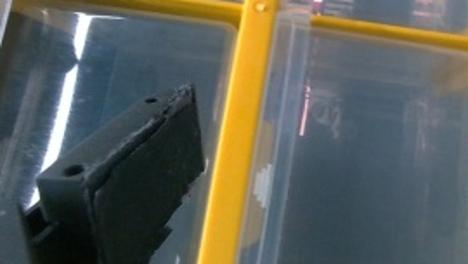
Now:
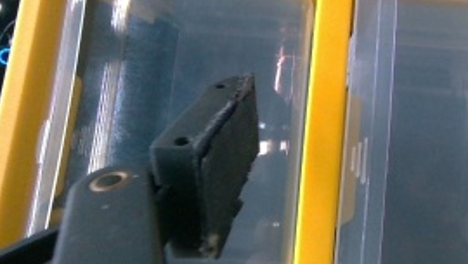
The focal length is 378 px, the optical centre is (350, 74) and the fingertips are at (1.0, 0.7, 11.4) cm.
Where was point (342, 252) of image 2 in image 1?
out of view
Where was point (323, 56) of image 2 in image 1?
[239, 85]
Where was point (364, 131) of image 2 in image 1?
[269, 158]
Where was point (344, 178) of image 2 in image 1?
[247, 201]
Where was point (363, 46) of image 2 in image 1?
[274, 78]
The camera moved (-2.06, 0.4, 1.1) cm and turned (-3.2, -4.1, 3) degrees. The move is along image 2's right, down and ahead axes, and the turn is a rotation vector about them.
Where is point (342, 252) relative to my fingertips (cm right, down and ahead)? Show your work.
In image 1: out of view, so can't triangulate
Depth ≈ 11.9 cm
Right of the camera = (x - centre x) · depth / focal length = (342 - 350) · 11.9 / 378 = -0.3 cm
Down from the camera = (y - centre y) · depth / focal length = (252 - 74) · 11.9 / 378 = 5.6 cm
Offset = (right, down, depth) - fingertips = (-0.3, 5.6, 11.9) - (1.0, 0.7, 11.4) = (-1.3, 4.9, 0.5) cm
Between the fingers? no
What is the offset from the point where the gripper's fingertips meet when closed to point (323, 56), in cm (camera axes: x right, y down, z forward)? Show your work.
In image 1: (239, 85)
Lens distortion: small
With the camera's turn undone = (239, 85) rotated by (3.2, 4.1, -3) degrees = (268, 69)
Parallax in x = 268 - 323 = -55 px
Pixels from centre = 268 - 350 = -82 px
Depth = (focal length · move right - pixels from centre · move ahead) / parallax = (378 · (-2.06) - (-82) · 1.1) / (-55) = (-778.68 - (-90.2)) / (-55) = -688.48 / (-55) = 12.5 cm
Right of the camera = (x - centre x) · depth / focal length = (323 - 350) · 12.5 / 378 = -0.9 cm
Down from the camera = (y - centre y) · depth / focal length = (56 - 74) · 12.5 / 378 = -0.6 cm
Offset = (right, down, depth) - fingertips = (-0.9, -0.6, 12.5) - (1.0, 0.7, 11.4) = (-1.9, -1.3, 1.1) cm
Between the fingers? no
